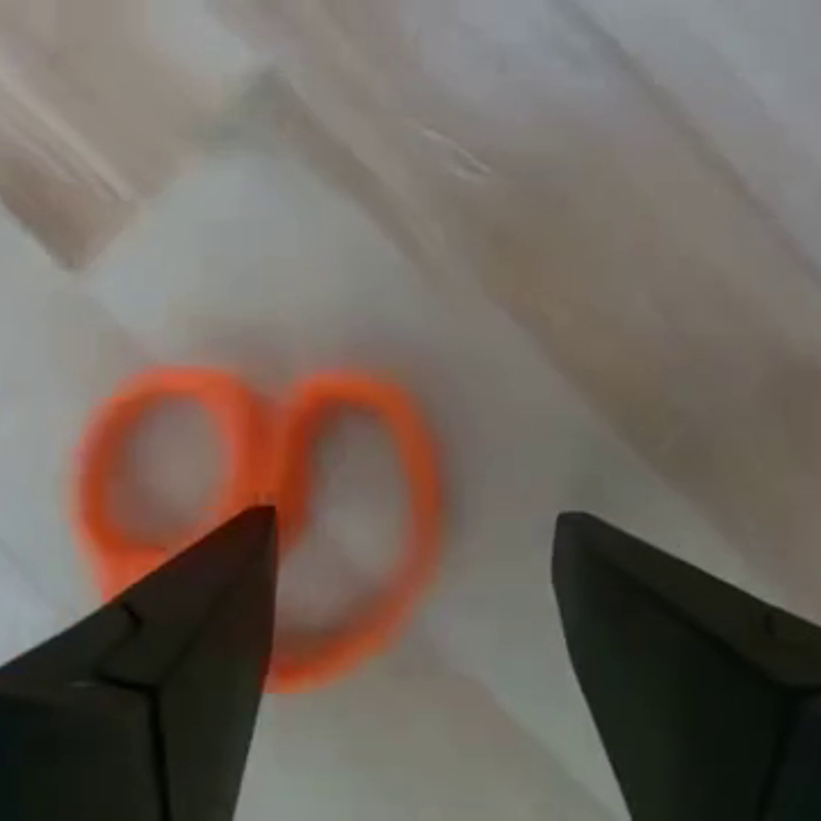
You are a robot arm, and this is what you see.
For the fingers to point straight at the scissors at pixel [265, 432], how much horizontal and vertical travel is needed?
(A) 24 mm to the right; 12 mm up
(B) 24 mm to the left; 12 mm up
(B)
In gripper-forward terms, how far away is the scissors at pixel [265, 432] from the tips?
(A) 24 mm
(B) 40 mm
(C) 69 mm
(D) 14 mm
(D)
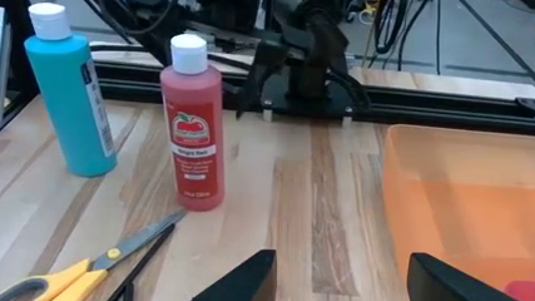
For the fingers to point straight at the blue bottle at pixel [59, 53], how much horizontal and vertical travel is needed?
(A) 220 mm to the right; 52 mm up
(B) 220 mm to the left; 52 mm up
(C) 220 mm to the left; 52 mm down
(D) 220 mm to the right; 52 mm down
(B)
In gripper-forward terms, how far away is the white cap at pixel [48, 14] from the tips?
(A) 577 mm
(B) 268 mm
(B)
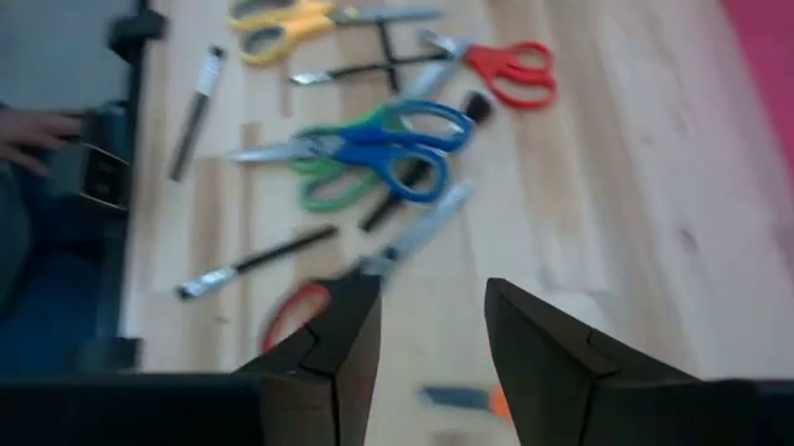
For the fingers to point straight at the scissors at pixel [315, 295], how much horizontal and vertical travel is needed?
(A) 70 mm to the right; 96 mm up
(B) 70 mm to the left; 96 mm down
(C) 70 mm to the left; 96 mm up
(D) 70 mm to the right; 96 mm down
(B)
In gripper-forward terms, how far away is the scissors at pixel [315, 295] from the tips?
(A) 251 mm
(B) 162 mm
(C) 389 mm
(B)
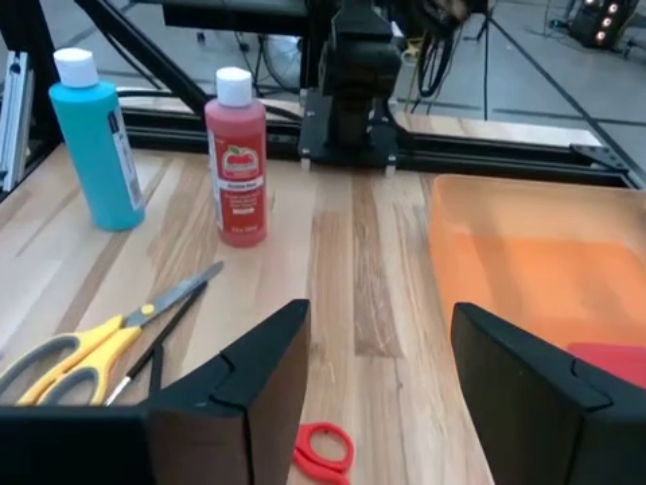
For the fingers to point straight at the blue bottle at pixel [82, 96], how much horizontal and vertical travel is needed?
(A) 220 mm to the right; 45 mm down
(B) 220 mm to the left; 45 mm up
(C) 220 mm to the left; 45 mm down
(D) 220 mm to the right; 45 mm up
(B)
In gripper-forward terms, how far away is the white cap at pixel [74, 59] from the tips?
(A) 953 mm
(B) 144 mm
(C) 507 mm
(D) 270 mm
(D)
